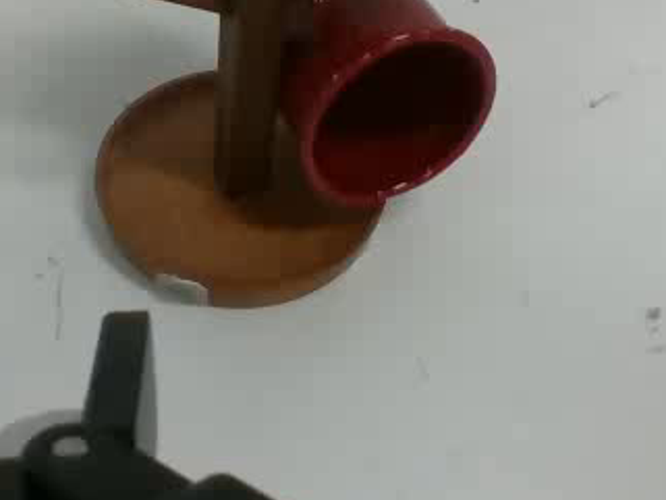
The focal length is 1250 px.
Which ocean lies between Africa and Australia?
The Indian Ocean
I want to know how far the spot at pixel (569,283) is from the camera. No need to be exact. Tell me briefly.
Roughly 635 mm.
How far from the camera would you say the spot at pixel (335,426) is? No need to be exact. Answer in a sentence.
The camera is 573 mm from the spot at pixel (335,426).
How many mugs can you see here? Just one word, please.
One
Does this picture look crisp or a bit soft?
A bit soft and blurry
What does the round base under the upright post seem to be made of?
Wood
